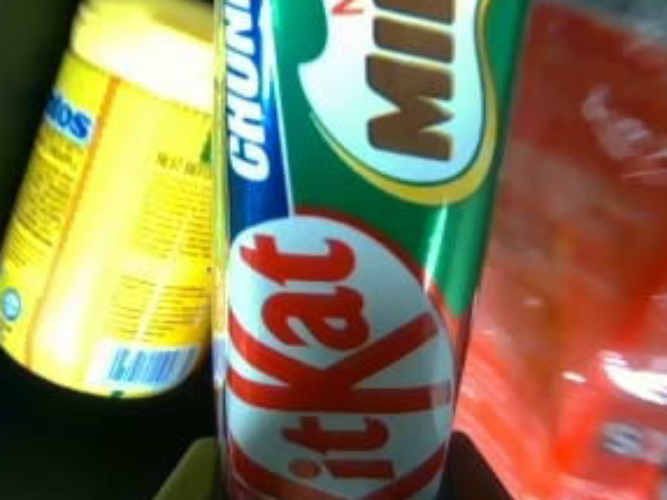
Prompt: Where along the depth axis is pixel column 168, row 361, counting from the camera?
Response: 7.0 inches

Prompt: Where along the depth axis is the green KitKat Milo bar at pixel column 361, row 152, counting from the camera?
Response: 2.3 inches

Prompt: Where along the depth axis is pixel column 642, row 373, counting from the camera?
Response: 5.2 inches

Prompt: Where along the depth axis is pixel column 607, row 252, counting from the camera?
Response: 5.0 inches

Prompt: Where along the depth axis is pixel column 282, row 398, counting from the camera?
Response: 2.6 inches

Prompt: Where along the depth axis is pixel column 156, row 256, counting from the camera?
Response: 6.5 inches

